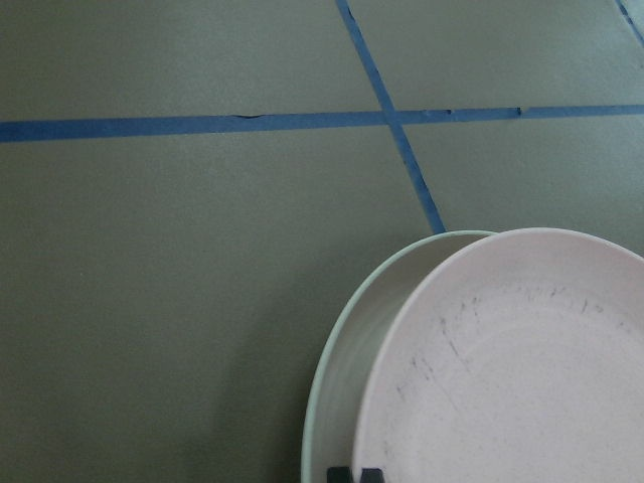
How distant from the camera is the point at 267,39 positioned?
0.916 ft

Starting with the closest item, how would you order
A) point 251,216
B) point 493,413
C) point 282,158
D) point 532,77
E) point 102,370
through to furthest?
point 102,370 → point 493,413 → point 251,216 → point 282,158 → point 532,77

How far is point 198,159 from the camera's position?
0.23 m

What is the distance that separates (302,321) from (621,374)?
16.2 centimetres

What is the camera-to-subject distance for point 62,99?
214 millimetres

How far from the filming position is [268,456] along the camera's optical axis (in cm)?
19.2

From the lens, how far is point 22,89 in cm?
20.8

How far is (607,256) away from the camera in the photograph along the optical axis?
0.23m

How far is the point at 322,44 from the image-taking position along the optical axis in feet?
0.97

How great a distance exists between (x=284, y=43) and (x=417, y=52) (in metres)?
0.10

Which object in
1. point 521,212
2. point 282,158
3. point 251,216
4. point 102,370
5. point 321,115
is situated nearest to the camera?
point 102,370

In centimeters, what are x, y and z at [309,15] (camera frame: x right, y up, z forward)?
(-0.8, 14.7, 30.2)

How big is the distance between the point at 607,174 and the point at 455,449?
0.950ft

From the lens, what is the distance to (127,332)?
0.19m

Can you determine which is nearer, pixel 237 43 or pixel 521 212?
pixel 237 43

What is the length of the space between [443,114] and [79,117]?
8.76 inches

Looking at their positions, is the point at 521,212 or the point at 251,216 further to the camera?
the point at 521,212

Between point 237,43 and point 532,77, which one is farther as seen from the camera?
point 532,77

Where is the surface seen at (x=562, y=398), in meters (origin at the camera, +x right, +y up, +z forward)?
(0.113, -0.073, 0.219)

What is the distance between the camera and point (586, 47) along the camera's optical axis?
0.44 m

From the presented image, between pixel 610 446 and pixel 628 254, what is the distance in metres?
0.09

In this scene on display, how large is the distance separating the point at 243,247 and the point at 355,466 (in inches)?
4.36

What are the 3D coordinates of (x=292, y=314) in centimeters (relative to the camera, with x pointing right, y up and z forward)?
(-1.4, -3.3, 22.0)
